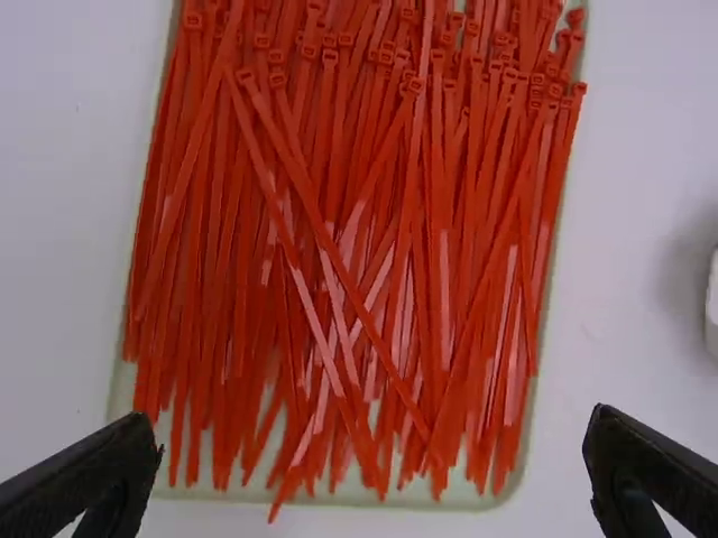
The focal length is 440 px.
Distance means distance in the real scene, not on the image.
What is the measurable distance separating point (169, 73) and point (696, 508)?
27.9 cm

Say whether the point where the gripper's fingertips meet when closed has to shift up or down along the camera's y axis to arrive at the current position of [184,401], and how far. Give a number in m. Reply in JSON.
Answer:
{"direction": "down", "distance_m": 0.039}

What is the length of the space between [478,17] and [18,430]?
36.6cm

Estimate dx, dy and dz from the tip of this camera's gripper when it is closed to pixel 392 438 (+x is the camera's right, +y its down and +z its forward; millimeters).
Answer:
(14, 70, 181)

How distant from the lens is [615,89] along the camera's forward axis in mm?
317

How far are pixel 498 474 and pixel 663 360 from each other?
0.516ft

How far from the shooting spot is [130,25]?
0.801 feet

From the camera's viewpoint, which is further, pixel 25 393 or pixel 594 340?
pixel 594 340

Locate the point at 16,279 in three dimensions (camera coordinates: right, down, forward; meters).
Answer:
(-0.190, 0.003, 0.233)

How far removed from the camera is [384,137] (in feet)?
0.881

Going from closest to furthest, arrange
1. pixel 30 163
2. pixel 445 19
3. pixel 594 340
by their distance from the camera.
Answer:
pixel 30 163 < pixel 445 19 < pixel 594 340

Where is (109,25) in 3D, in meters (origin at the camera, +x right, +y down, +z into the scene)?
(-0.145, -0.139, 0.242)

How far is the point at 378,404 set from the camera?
277 millimetres

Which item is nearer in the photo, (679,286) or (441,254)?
(441,254)

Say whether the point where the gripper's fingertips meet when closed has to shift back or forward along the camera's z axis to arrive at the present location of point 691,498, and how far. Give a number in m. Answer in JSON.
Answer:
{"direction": "back", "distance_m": 0.030}

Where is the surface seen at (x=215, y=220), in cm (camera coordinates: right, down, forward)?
(-8.7, -3.0, 24.8)

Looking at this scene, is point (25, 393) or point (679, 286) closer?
point (25, 393)

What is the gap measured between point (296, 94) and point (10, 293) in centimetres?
19.1

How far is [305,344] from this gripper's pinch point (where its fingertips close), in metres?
0.173

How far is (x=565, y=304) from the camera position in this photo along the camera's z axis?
311 millimetres

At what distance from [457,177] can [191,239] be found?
16.6 cm

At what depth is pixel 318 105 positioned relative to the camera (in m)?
0.263

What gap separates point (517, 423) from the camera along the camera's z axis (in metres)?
0.297

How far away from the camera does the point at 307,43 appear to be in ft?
0.836

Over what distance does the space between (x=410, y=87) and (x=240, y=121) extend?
0.102 meters

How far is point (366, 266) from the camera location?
0.889 ft

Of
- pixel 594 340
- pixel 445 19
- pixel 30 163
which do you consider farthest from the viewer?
pixel 594 340
